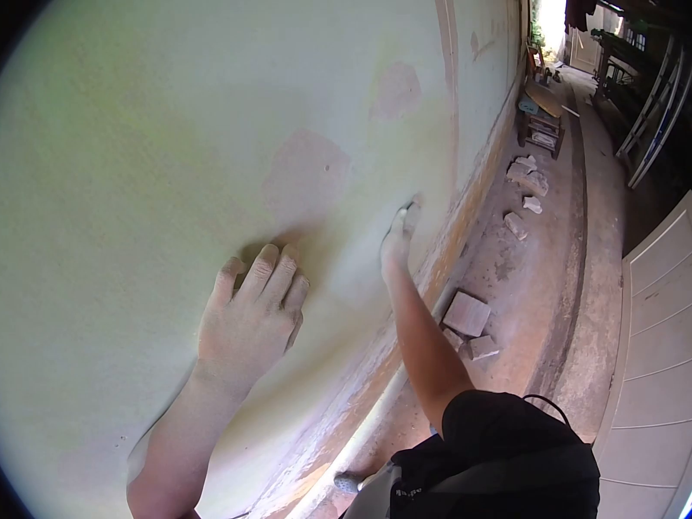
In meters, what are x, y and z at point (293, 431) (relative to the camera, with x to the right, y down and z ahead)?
(-0.127, 0.394, 0.512)

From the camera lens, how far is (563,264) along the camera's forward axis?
4.704 ft

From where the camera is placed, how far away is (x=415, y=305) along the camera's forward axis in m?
0.449

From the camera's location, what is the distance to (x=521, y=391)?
1105mm

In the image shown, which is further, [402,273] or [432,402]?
[402,273]

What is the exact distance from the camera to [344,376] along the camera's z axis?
0.640 metres

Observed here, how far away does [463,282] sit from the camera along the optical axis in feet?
5.033

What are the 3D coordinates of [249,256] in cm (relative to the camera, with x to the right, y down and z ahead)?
(-9.5, -0.4, 25.1)

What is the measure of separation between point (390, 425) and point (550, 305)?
1.223 metres

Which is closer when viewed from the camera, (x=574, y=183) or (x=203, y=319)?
(x=203, y=319)

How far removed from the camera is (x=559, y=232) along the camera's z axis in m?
1.545

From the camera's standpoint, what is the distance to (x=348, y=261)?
1.364 ft

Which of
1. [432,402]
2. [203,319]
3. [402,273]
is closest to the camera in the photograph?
[203,319]

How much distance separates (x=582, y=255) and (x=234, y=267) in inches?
87.83

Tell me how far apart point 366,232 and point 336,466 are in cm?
133.0

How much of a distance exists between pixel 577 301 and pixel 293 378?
6.032 feet

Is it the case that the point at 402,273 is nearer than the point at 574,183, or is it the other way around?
the point at 402,273

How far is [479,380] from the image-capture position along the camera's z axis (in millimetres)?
1210

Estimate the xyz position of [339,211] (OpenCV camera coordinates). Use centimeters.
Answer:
(-0.9, -6.3, 34.6)

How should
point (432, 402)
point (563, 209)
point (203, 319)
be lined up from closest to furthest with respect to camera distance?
point (203, 319) → point (432, 402) → point (563, 209)

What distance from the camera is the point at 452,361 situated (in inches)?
15.29

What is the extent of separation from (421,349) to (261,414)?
289 millimetres

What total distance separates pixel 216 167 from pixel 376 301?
47.6cm
